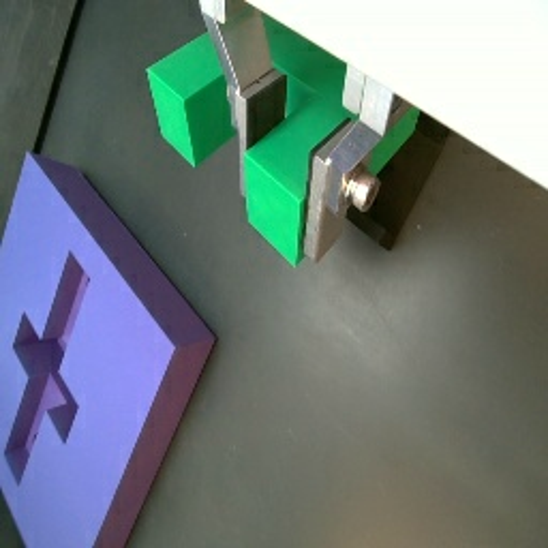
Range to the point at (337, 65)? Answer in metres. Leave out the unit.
0.18
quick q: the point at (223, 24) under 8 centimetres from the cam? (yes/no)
no
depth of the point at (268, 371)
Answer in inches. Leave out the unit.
10
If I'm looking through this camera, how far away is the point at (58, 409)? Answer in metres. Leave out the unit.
0.31
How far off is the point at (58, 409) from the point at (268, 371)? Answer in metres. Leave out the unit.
0.21
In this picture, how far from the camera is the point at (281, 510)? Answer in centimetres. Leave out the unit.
26
